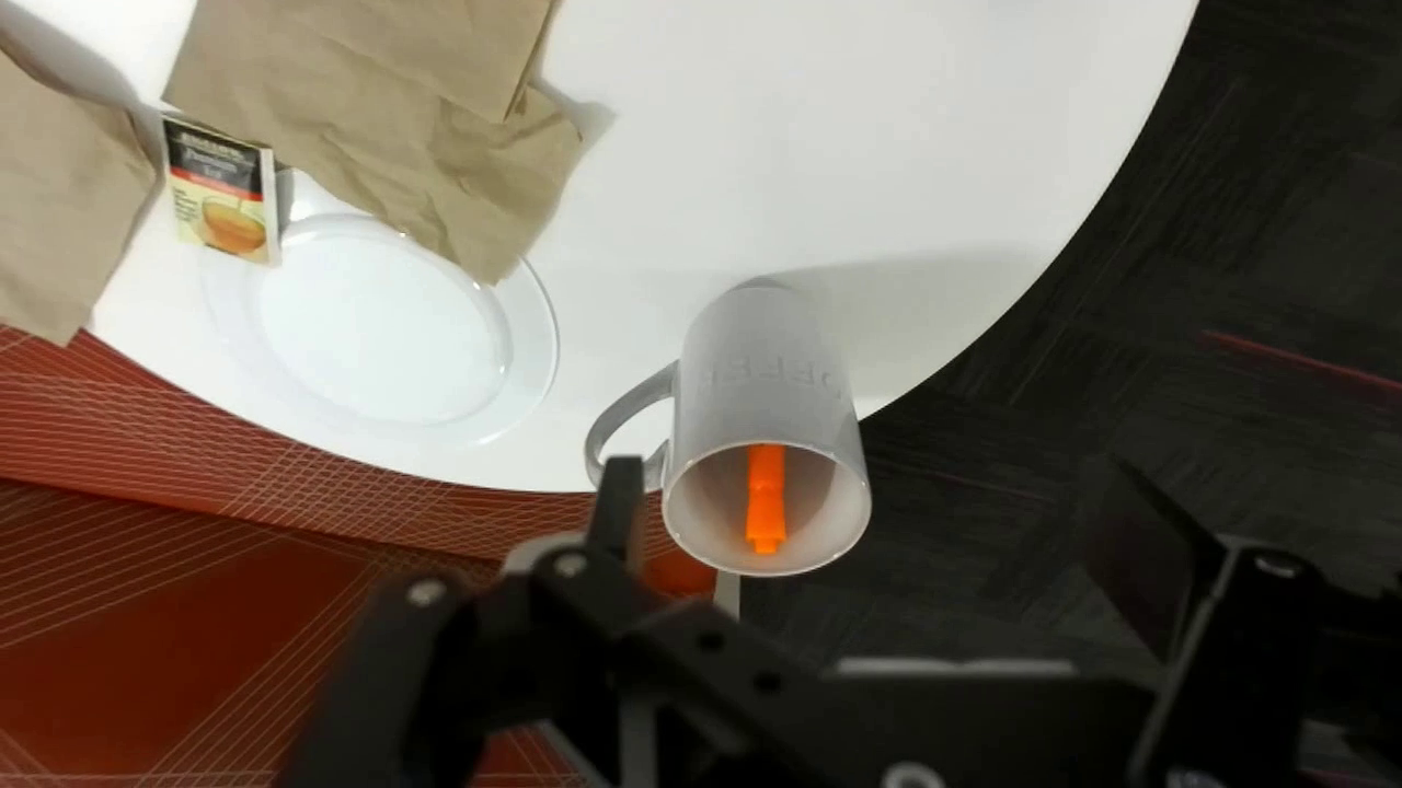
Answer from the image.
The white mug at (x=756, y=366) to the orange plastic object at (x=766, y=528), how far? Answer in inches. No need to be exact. Looks like 3 inches.
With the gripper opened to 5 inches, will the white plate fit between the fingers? no
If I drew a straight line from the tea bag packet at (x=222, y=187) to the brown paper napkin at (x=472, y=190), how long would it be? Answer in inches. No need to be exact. 5 inches
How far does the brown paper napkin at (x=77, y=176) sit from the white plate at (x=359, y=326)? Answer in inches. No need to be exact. About 6 inches apart.
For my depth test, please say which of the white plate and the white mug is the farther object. Looks like the white plate.
